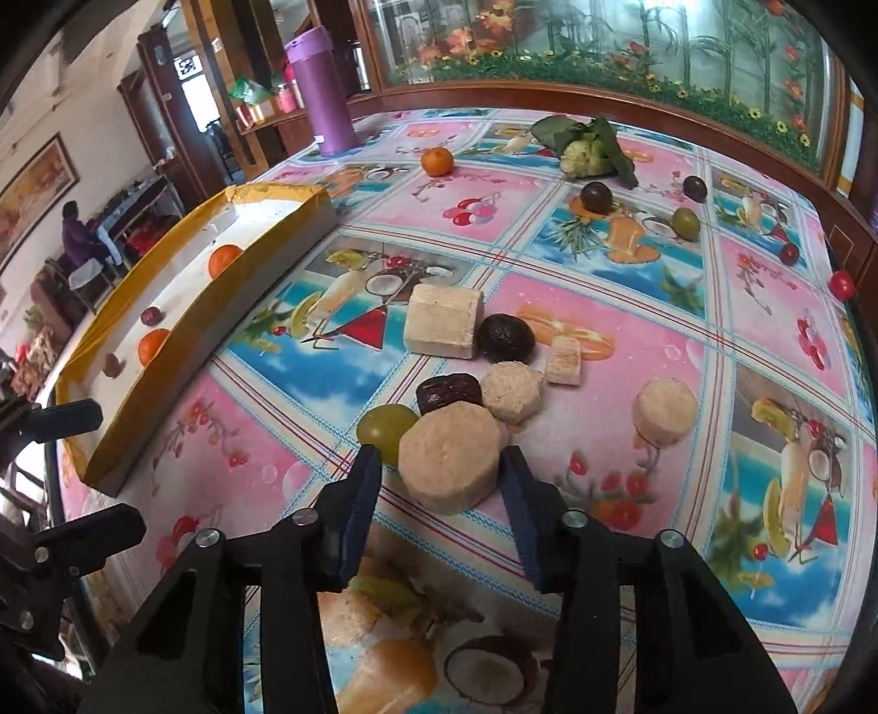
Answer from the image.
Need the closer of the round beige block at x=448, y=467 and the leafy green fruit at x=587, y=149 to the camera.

the round beige block

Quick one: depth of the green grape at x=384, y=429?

about 12.4cm

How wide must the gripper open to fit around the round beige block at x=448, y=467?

about 3.7cm

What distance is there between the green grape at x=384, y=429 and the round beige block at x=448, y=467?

about 3.1cm

